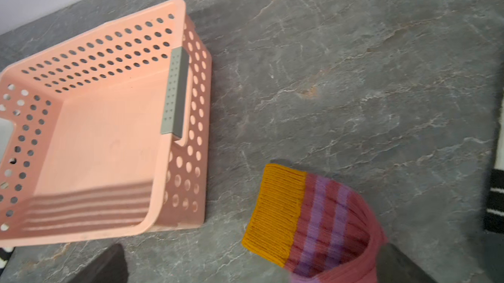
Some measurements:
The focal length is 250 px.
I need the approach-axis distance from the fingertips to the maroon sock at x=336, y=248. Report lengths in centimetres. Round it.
7 centimetres
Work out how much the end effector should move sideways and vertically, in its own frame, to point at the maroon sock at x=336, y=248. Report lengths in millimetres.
65 millimetres to the right and 82 millimetres down
